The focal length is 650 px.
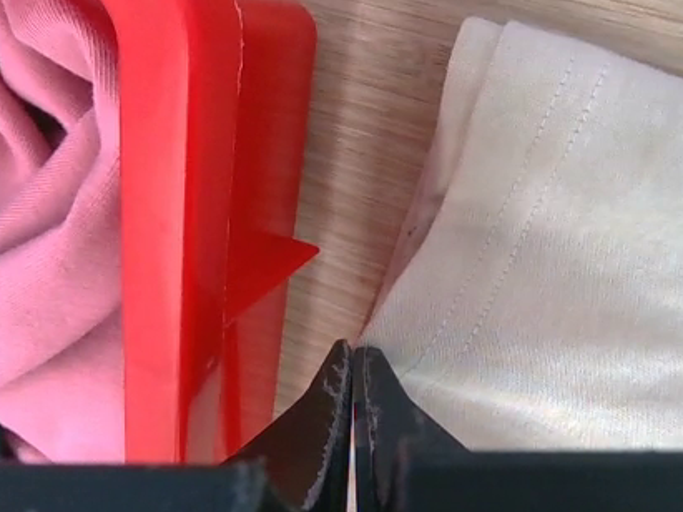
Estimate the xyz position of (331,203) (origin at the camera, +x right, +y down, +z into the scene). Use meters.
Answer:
(-0.003, -0.014, 0.181)

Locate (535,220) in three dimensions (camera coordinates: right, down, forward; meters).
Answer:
(0.046, -0.008, 0.152)

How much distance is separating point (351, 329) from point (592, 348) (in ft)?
0.23

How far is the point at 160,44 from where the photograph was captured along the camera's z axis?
9.5 cm

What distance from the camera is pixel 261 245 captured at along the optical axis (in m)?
0.16

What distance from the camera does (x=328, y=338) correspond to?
196mm

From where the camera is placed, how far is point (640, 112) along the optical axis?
13.8cm

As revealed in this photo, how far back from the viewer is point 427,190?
0.16 meters

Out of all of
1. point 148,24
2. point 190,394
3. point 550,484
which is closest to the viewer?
point 550,484

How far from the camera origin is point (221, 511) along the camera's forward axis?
3.3 centimetres

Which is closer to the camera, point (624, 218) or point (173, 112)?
point (173, 112)

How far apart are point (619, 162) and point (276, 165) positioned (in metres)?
0.08

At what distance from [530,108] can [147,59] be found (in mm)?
87

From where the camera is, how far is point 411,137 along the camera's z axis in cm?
16.5

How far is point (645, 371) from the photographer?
15.3cm

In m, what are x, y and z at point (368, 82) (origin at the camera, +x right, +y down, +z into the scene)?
(0.007, -0.044, 0.166)

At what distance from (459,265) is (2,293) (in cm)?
10.1

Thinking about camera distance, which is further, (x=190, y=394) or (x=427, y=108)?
(x=427, y=108)

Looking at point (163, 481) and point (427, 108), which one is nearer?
point (163, 481)

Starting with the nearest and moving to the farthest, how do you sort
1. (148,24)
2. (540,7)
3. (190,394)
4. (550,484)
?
(550,484) < (148,24) < (190,394) < (540,7)

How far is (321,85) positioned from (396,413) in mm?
99

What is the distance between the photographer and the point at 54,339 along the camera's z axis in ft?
0.46

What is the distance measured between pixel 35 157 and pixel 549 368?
12.9 cm
